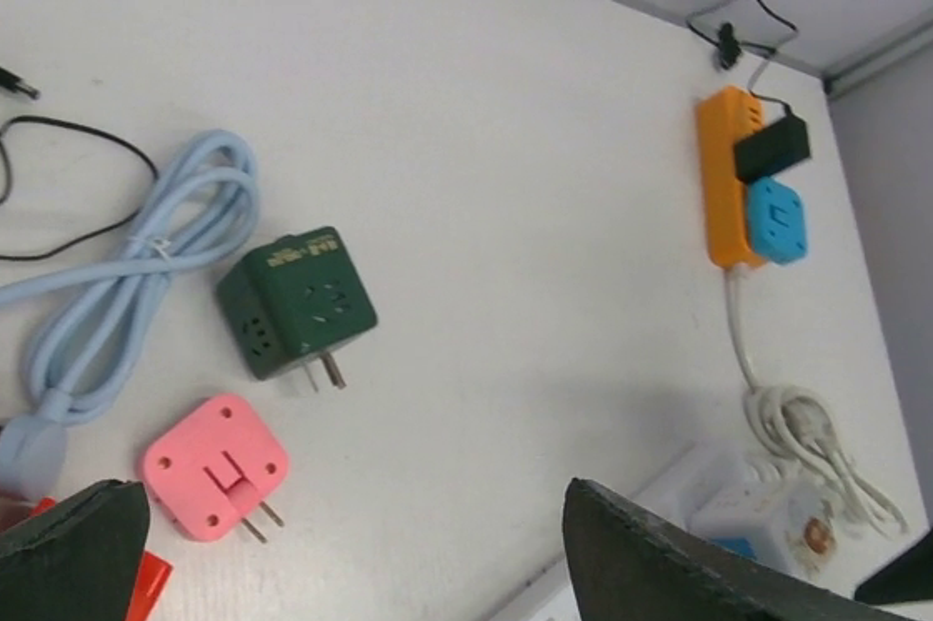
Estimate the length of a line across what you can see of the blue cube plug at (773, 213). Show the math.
Real size ≈ 7.0 cm
Edges: (769, 179), (781, 263)
Size in the image = sqrt((781 - 769)^2 + (263 - 179)^2) = 85 px
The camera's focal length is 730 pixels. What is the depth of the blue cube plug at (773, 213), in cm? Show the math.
Distance = focal length * real size / size in the image = 730 * 7.0 / 85 = 60.1 cm
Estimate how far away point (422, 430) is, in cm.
43.1
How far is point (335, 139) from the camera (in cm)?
44.2
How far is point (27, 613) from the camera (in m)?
0.10
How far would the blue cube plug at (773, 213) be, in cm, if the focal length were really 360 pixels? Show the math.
Distance = focal length * real size / size in the image = 360 * 7.0 / 85 = 29.6 cm
